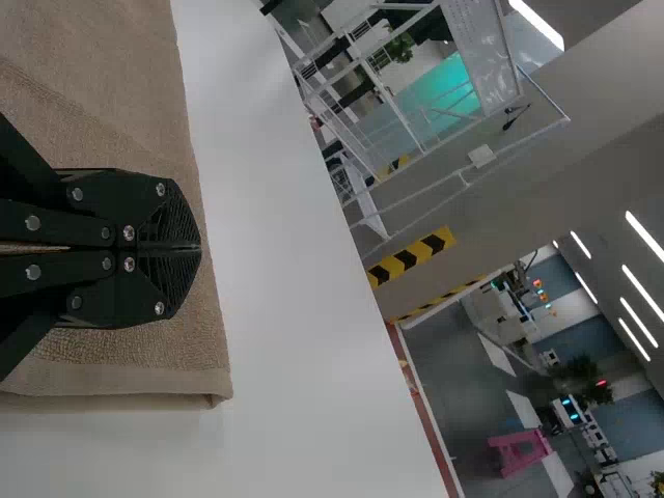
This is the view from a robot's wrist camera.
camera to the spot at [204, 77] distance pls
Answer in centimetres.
About 52.8 centimetres
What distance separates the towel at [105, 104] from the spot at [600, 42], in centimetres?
About 269.9 centimetres
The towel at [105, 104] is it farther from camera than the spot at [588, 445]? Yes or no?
No
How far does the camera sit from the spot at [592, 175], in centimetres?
About 220.1 centimetres
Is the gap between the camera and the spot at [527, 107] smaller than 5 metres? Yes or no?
Yes
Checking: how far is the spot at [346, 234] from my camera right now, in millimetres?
About 664 millimetres
